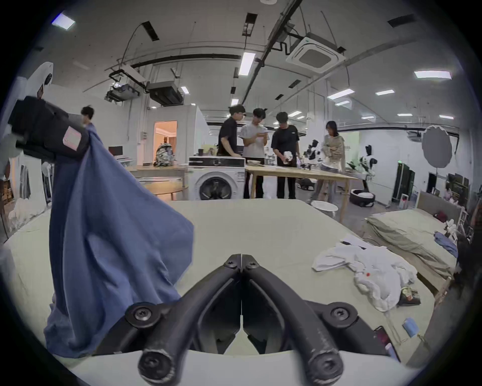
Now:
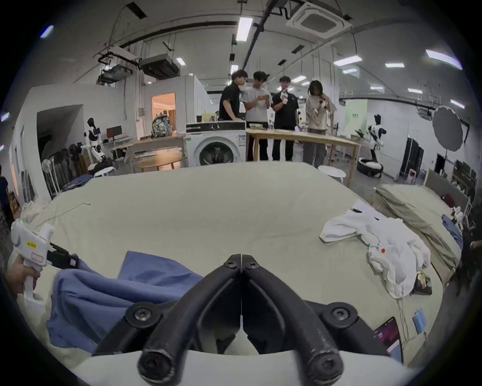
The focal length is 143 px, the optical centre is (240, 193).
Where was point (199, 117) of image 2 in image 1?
[200, 150]
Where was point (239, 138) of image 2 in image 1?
[238, 174]
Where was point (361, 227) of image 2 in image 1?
[349, 257]
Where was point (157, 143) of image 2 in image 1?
[159, 171]
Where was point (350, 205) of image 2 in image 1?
[339, 238]
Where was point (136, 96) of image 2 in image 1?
[140, 119]
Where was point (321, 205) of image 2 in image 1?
[314, 239]
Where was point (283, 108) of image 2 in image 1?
[279, 143]
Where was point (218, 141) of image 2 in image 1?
[218, 176]
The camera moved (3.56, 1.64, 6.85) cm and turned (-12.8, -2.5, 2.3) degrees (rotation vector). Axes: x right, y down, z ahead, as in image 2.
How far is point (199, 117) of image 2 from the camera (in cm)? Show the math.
Same point in image 1: (200, 150)
Lens distortion: too large to triangulate
Estimated depth ~ 156.7 cm
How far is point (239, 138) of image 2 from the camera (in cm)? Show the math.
Same point in image 1: (238, 174)
Lens distortion: small
Without the rotation = (238, 174) rotated by (12.8, 2.5, -2.3) degrees = (243, 140)
Disparity in x = 243 - 239 = 4 px, too small to triangulate
Estimated depth ~ 130.5 cm
